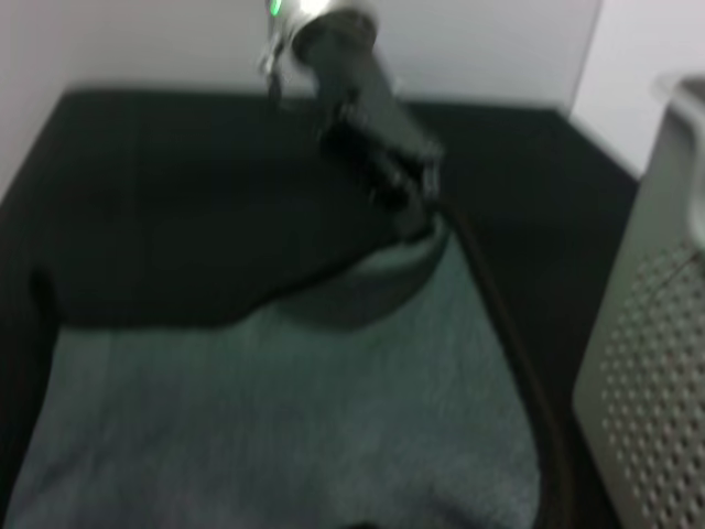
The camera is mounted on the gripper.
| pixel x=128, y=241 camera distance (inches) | 20.8 |
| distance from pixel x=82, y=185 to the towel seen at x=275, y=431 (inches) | 13.4 |
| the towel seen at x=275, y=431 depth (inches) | 14.8 |
